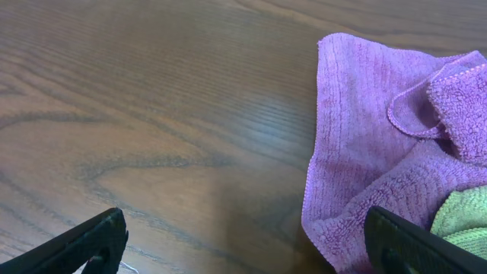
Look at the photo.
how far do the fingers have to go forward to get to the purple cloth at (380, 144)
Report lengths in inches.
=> ~4.4 in
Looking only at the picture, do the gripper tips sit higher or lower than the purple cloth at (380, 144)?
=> lower
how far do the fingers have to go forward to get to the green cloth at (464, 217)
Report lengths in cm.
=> ~4.9 cm
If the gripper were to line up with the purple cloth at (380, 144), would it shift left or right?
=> right
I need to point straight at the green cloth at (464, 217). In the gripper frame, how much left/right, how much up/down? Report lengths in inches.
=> right by 5.6 in, down by 1.6 in
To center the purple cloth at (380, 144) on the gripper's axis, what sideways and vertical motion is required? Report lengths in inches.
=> right by 4.5 in, down by 0.8 in
